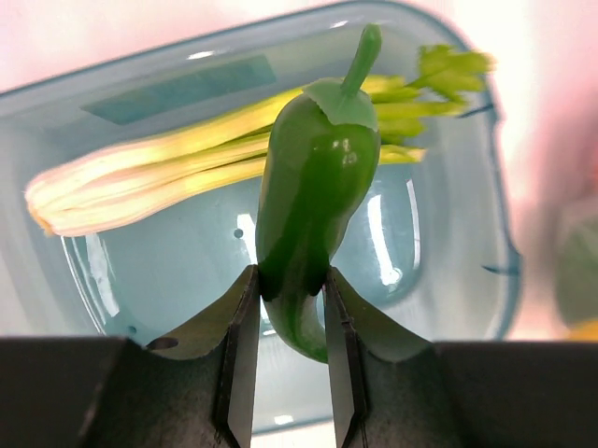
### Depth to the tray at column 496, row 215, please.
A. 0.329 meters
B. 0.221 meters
B

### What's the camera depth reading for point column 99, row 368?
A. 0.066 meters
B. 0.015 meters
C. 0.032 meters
C

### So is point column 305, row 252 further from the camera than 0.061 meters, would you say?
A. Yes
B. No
A

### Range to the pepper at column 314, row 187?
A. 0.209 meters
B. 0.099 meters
B

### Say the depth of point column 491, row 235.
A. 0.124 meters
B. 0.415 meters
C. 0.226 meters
C

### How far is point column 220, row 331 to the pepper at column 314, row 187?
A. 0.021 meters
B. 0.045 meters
B

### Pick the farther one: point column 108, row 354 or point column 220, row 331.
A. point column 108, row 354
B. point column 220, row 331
B

